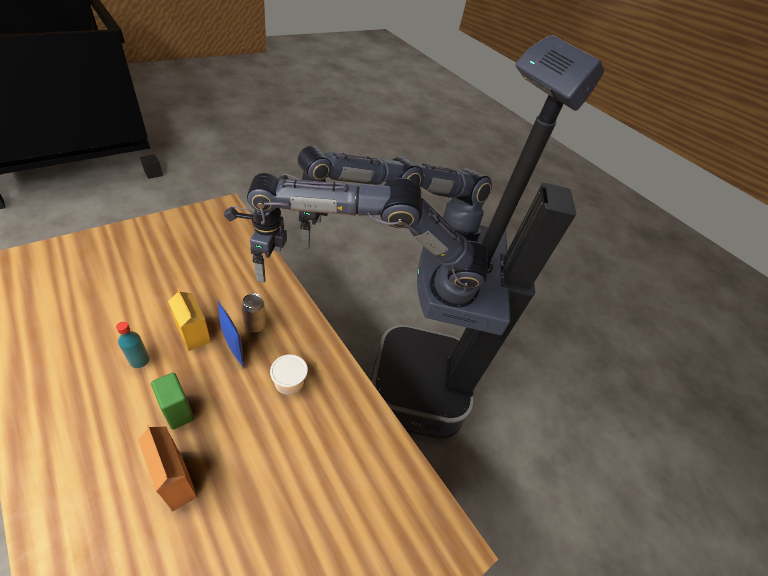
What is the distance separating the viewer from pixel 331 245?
9.305 ft

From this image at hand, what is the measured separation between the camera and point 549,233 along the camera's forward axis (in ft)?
4.116

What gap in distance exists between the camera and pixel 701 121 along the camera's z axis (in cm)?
440.1

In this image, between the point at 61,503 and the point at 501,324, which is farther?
the point at 501,324

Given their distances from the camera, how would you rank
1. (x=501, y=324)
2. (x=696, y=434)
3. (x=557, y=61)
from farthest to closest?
(x=696, y=434) → (x=501, y=324) → (x=557, y=61)

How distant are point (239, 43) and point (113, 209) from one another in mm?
2807

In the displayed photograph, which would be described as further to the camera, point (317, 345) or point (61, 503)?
point (317, 345)

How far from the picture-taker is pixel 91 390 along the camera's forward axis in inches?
45.07

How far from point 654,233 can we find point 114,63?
160.62 inches

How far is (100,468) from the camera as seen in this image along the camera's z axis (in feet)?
3.357

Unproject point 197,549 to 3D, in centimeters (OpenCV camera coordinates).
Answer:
(-41.9, 58.8, 94.6)

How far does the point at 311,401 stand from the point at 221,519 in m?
0.360

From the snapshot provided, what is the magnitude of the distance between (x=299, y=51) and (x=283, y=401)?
16.100 feet

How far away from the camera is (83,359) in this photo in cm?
119.9

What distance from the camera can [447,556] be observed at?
3.326 feet

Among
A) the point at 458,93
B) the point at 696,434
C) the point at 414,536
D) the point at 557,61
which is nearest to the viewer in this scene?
the point at 557,61

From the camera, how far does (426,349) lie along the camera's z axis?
208.1cm

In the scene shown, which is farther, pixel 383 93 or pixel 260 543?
pixel 383 93

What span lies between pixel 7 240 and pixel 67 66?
1.049 metres

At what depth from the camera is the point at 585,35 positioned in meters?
5.025

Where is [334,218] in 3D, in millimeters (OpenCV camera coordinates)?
(-356, -500, 3028)

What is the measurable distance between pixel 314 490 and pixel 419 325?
1.511 meters

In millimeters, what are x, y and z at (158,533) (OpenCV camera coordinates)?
(-512, 557, 955)
